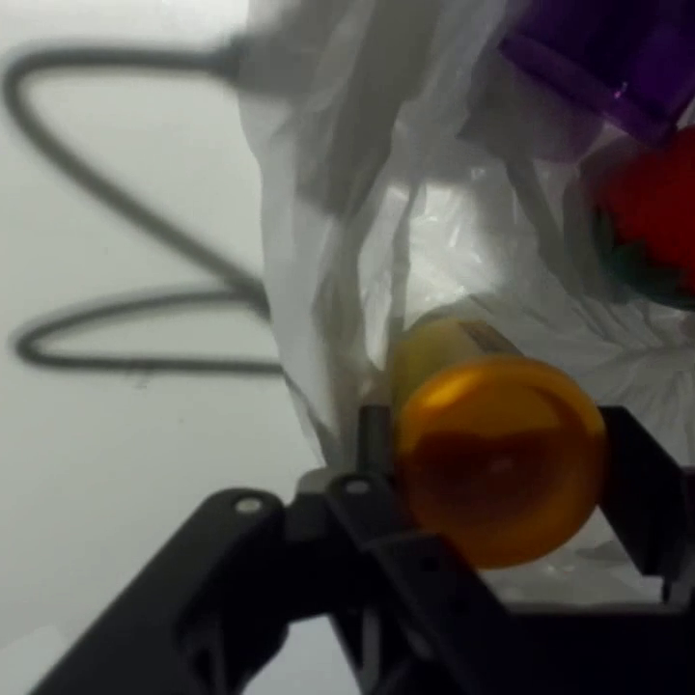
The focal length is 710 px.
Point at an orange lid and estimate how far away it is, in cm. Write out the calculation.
Position in the image: (502, 437)
Opposite edges: (500, 355), (500, 567)
Span in the image = 567 - 355 = 212 px
Real span ~ 4.8 cm
Distance = focal length * real span / span in the image = 710 * 4.8 / 212 = 16.1 cm
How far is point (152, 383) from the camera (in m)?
0.226
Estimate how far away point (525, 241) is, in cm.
20.5
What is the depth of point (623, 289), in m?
0.210
